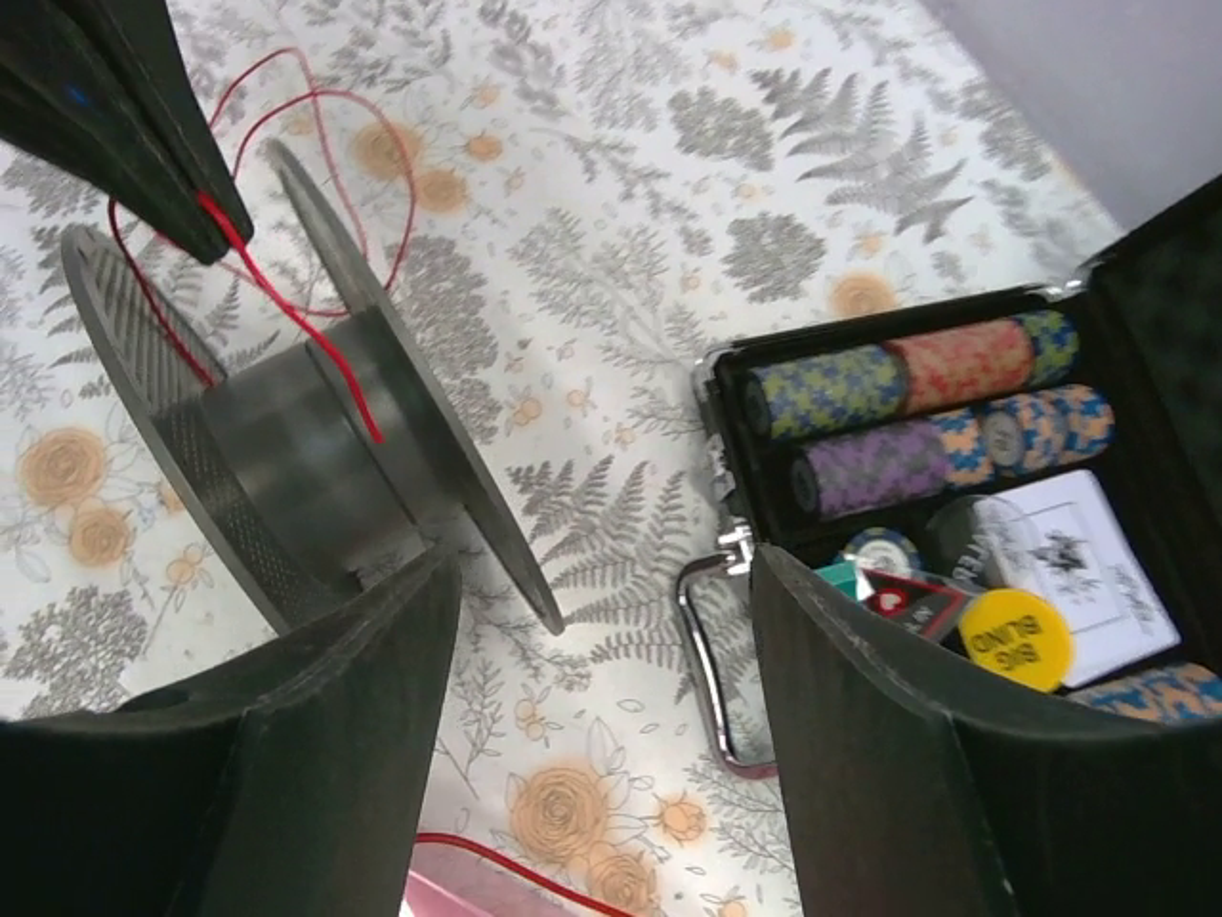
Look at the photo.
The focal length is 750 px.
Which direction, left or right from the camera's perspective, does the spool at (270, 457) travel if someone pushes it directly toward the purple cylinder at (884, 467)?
right

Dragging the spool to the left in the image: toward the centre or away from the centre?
away from the centre

